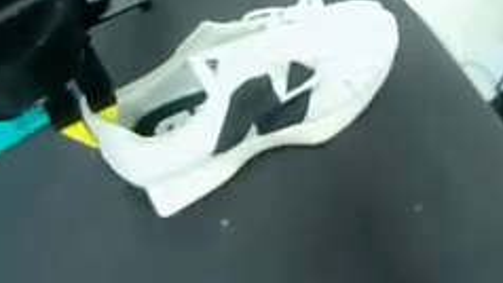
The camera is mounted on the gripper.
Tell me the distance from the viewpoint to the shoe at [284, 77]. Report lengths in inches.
About 13.5 inches.
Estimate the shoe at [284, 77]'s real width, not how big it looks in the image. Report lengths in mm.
About 116 millimeters.
